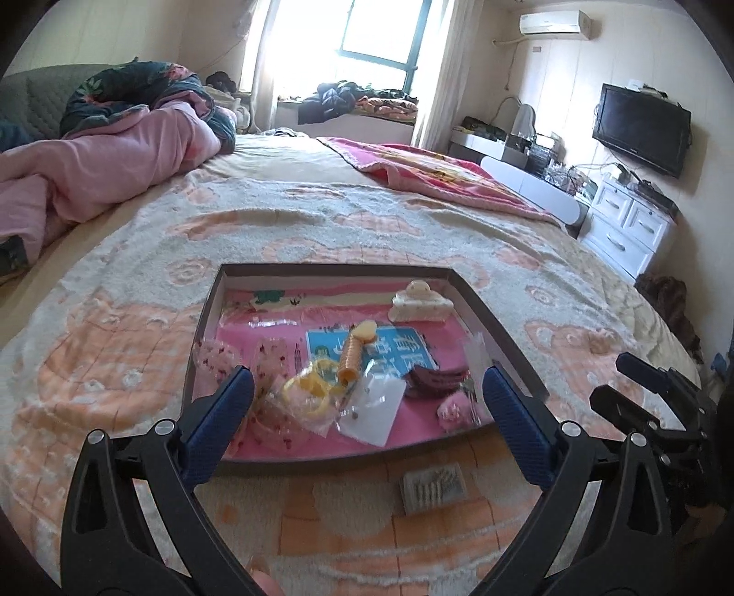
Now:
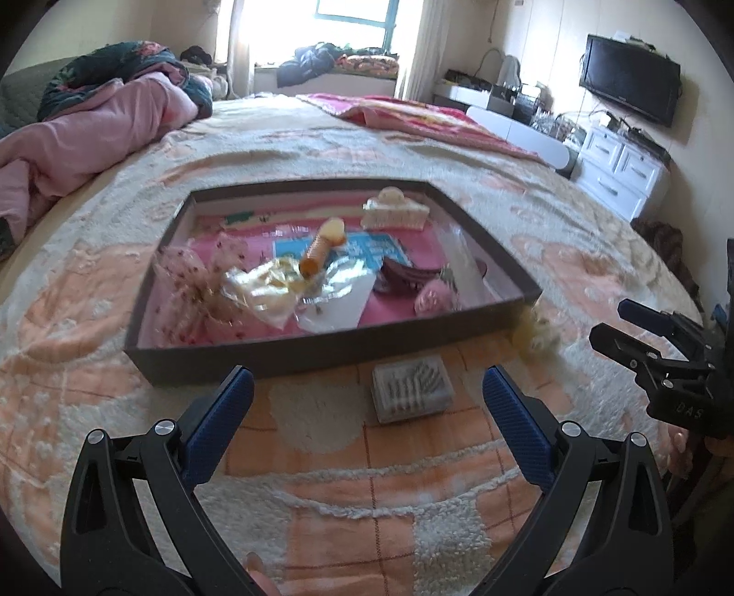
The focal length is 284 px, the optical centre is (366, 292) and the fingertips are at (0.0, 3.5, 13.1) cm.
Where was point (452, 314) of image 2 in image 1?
[471, 430]
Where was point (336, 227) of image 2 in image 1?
[368, 327]
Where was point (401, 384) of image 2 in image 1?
[426, 487]
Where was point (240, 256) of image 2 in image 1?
[280, 358]
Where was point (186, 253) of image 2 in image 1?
[227, 350]
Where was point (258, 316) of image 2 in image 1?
[303, 425]
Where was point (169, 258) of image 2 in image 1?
[208, 351]
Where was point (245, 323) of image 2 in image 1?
[291, 431]
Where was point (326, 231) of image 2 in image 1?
[359, 331]
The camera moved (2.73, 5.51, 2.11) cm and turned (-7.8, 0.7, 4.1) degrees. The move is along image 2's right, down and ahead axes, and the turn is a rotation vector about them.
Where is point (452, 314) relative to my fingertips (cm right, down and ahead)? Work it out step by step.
Same point in image 1: (471, 430)
Lens distortion: too large to triangulate
Depth ≈ 16.9 cm
Right of the camera ≈ 5.3 cm
Down from the camera ≈ 1.4 cm
From the fingertips = (right, down, depth) − fingertips = (5.3, 1.4, 16.9) − (0.0, 3.5, 13.1) = (5.3, -2.1, 3.8) cm
Is that point where the fingertips would close? no
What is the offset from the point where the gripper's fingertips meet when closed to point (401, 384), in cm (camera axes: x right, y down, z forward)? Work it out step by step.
Same point in image 1: (426, 487)
Lens distortion: too large to triangulate
Depth ≈ 14.7 cm
Right of the camera ≈ 1.9 cm
Down from the camera ≈ 5.0 cm
From the fingertips = (right, down, depth) − fingertips = (1.9, 5.0, 14.7) − (0.0, 3.5, 13.1) = (1.9, 1.5, 1.6) cm
Is that point where the fingertips would close? no
